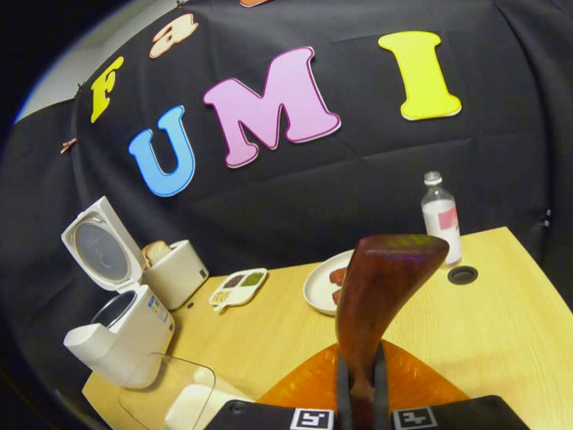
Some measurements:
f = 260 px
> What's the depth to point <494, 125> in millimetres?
about 431 mm
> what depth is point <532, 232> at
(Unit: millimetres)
about 474 mm
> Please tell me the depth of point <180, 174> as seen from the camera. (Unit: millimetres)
about 816 mm
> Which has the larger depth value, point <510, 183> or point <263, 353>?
point <510, 183>
